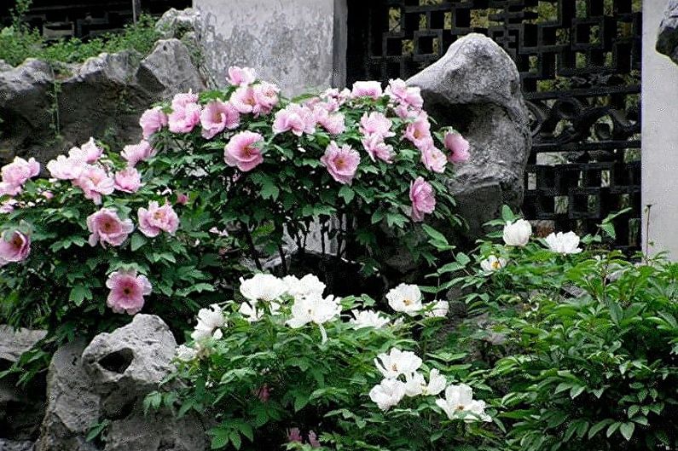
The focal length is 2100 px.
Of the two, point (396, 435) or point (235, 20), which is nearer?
point (396, 435)

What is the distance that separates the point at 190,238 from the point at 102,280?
0.75 metres

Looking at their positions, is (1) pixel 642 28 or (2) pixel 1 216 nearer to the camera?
(2) pixel 1 216

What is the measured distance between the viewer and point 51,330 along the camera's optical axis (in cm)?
897

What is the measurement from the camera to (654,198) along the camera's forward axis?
1236 centimetres

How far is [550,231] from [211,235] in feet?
15.5

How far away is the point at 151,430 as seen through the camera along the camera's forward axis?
724 cm

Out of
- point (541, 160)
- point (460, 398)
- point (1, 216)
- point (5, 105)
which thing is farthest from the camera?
point (541, 160)

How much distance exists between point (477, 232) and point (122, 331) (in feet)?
8.95

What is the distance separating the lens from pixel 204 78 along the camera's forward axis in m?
13.4

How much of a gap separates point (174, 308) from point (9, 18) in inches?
338

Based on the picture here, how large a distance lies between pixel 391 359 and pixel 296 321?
1.11ft

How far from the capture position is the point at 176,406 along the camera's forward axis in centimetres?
723

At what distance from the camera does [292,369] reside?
711cm

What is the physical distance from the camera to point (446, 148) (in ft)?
30.9

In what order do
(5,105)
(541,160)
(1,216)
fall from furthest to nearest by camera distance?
1. (541,160)
2. (5,105)
3. (1,216)

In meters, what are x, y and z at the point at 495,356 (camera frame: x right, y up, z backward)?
(0.63, -0.53, -8.42)

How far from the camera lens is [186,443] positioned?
7.21 m

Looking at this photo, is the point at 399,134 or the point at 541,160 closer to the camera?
the point at 399,134

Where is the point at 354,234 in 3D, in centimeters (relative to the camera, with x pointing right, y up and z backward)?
(7, -4, -935)

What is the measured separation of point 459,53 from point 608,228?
2363 mm

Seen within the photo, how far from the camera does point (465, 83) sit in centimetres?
979

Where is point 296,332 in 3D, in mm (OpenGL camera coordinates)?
(-138, -348, -6798)
